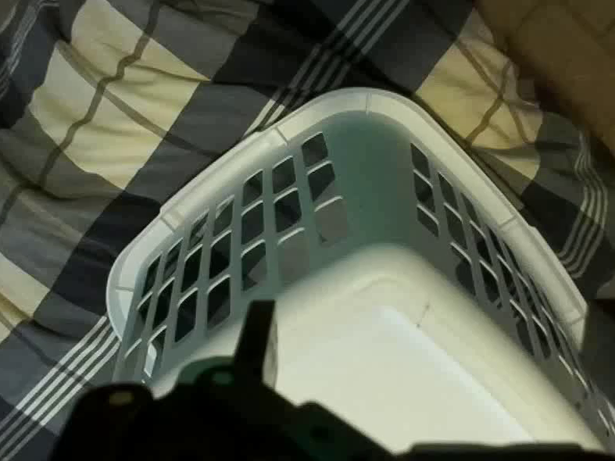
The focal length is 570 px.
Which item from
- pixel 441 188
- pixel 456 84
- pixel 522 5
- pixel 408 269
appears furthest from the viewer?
pixel 522 5

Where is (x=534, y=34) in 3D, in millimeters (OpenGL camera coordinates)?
(493, 426, -1245)

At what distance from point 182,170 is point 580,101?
3.491 ft

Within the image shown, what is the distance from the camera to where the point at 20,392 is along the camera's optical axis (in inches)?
25.63

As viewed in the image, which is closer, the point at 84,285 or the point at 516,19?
the point at 84,285

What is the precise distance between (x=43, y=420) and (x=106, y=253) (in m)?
0.226

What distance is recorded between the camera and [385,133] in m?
0.518

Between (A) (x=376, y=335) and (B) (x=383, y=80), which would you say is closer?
(A) (x=376, y=335)

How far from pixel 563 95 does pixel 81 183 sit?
1097 mm

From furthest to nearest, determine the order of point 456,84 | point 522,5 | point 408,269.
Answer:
1. point 522,5
2. point 456,84
3. point 408,269

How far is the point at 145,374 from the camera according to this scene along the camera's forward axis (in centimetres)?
42.2

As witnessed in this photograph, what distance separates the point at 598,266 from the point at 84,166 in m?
0.550

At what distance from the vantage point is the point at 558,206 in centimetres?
60.4

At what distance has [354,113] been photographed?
0.534m

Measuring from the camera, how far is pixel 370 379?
14.21 inches

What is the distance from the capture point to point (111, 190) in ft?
1.908

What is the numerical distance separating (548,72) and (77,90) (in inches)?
41.93

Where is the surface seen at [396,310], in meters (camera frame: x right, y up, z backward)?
(0.053, -0.048, -0.341)

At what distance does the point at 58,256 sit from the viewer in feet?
1.978

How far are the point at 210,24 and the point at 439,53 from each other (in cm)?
22.3

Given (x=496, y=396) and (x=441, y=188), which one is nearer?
(x=496, y=396)

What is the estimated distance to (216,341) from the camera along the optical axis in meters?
0.361

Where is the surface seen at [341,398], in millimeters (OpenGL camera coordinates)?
(22, -109, -367)
